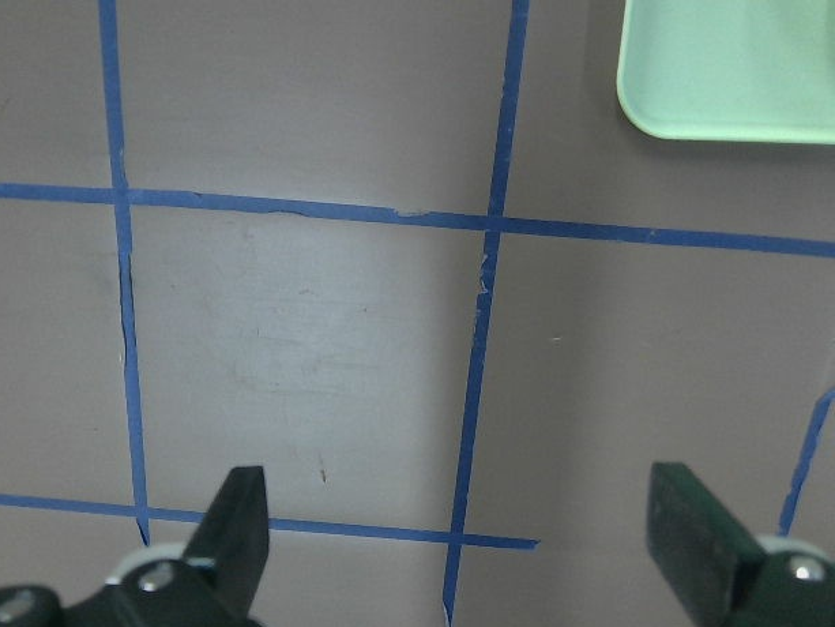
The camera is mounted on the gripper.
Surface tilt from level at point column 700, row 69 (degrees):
1
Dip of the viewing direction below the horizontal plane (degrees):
73
